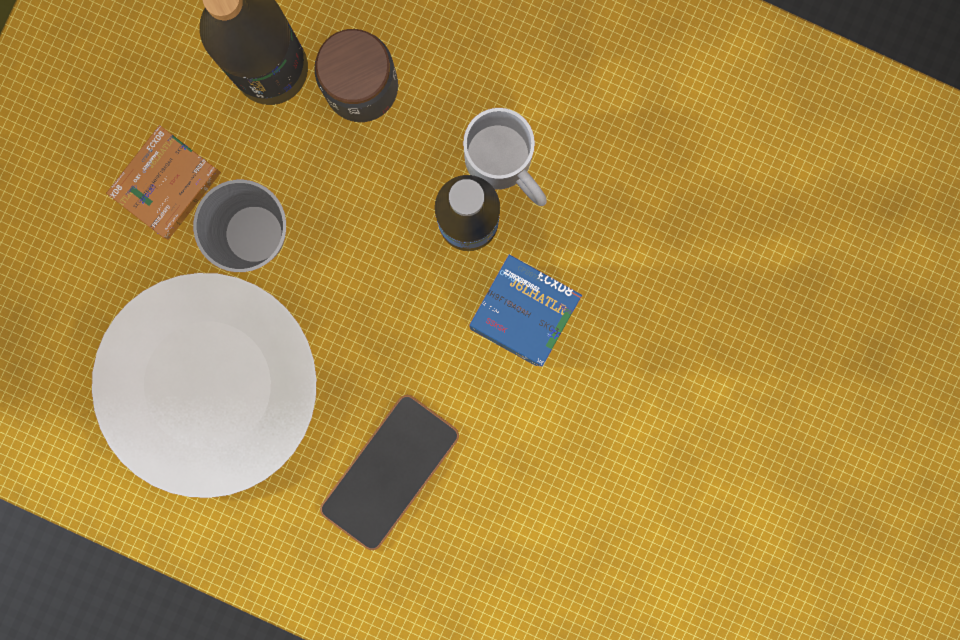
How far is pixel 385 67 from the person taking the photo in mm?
1469

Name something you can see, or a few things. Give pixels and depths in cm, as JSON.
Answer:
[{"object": "mug", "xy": [502, 151], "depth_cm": 157.4}, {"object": "bottle", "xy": [254, 48], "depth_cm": 136.9}]

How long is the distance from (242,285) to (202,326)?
6.1 cm

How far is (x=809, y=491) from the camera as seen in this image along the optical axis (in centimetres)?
156.9

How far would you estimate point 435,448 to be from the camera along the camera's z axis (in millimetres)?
1561

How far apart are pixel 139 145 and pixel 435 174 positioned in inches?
11.71

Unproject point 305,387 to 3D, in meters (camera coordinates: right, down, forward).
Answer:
(-0.172, 0.066, 1.553)

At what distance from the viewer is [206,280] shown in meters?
1.554

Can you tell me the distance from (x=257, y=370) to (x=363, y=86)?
30.7cm

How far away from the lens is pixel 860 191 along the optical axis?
1577 millimetres

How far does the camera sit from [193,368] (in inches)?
61.73

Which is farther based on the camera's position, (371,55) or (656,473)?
(656,473)

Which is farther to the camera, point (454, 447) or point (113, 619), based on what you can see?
point (113, 619)

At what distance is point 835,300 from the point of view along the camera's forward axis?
157.4 cm

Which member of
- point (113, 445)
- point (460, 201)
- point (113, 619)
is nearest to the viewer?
point (460, 201)

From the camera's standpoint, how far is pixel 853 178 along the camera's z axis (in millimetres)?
1577

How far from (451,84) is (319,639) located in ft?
1.864

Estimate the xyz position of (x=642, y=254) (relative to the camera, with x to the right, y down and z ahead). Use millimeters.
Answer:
(162, -65, 1575)
